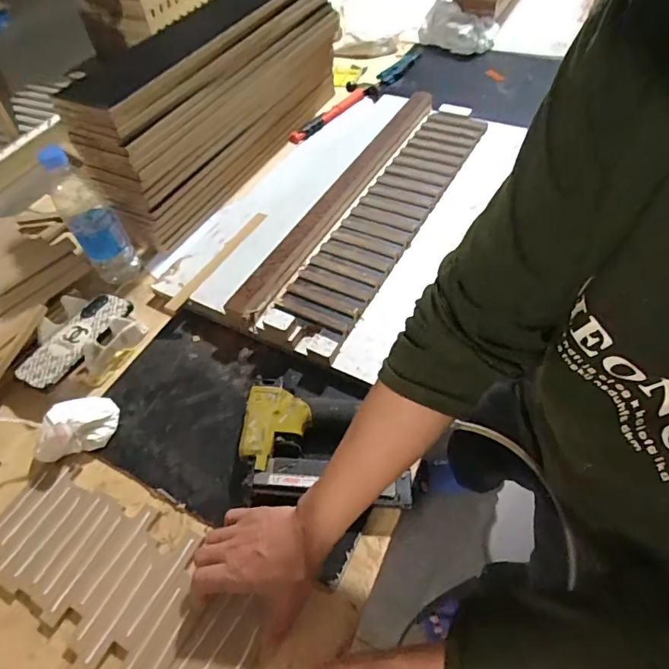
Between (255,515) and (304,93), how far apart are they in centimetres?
84.0

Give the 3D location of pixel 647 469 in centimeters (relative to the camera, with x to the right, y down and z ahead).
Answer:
(18.7, 8.1, 28.1)

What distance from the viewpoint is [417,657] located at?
1.204 feet

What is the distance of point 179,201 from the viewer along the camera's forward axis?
30.02 inches

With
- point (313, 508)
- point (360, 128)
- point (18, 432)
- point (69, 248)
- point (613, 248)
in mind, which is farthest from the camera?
point (360, 128)

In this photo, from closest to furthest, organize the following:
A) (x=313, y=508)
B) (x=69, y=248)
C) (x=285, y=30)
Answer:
(x=313, y=508) → (x=69, y=248) → (x=285, y=30)

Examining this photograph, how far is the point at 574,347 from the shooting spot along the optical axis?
0.302 meters

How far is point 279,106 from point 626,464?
86.1 cm

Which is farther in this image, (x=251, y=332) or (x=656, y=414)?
(x=251, y=332)

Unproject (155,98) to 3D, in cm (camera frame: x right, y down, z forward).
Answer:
(-24.4, -32.1, 64.0)

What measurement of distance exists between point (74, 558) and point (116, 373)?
0.770 ft

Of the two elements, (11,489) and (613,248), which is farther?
(11,489)

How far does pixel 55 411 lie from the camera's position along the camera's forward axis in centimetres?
57.7

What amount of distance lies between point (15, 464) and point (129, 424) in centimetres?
13.7

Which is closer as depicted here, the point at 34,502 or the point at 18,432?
the point at 34,502

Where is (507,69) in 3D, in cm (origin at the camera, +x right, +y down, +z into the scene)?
(39.3, -60.2, 106.9)

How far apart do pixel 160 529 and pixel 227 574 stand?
0.424 feet

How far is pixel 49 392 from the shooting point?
0.604m

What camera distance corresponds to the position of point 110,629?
0.451m

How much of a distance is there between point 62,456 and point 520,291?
1.774 feet

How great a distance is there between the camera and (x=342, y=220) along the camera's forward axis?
74.6 centimetres

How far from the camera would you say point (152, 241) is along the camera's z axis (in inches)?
30.37

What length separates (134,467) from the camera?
553 mm
